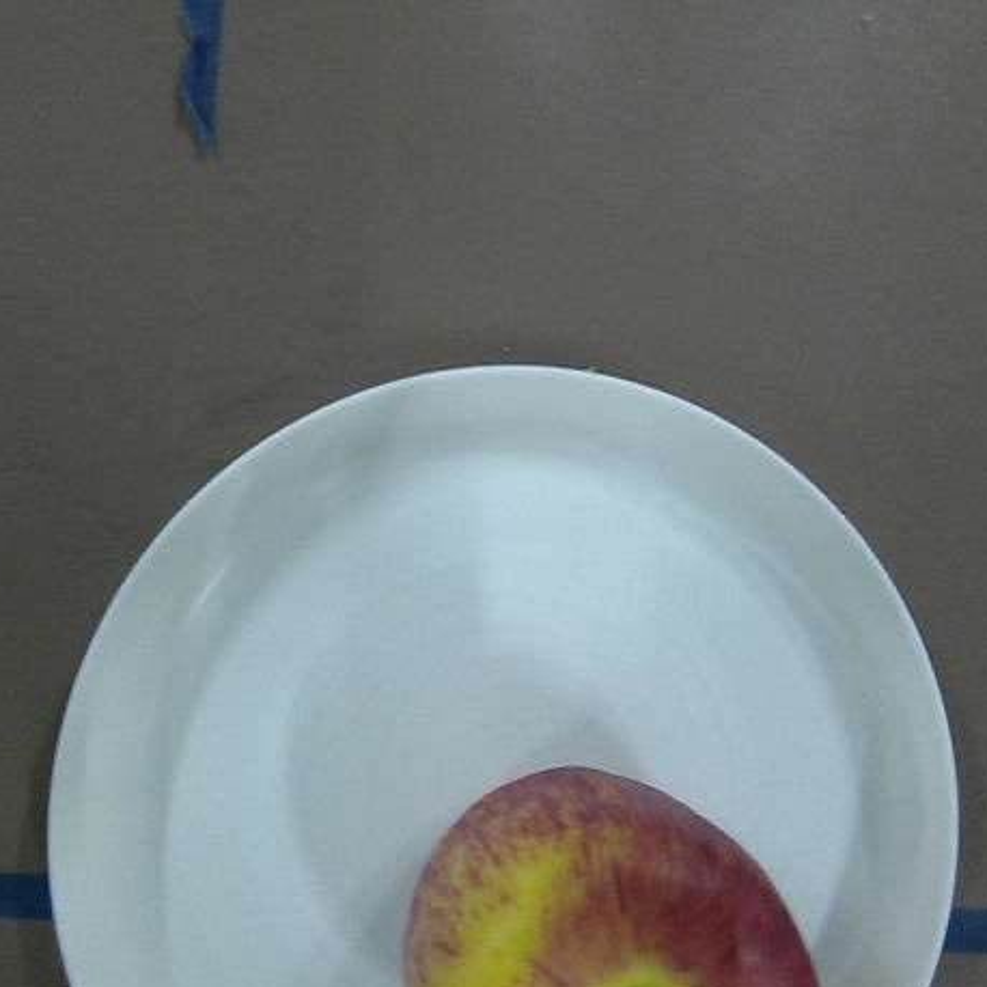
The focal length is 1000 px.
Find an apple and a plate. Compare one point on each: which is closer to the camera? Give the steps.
Apple: pixel (610, 929), depth ≈ 17.6 cm
Plate: pixel (406, 645), depth ≈ 21.6 cm
Compare the depths: 17.6 < 21.6
Closer: apple
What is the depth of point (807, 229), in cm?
23.4
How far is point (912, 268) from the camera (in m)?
0.23
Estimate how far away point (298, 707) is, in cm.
21.4
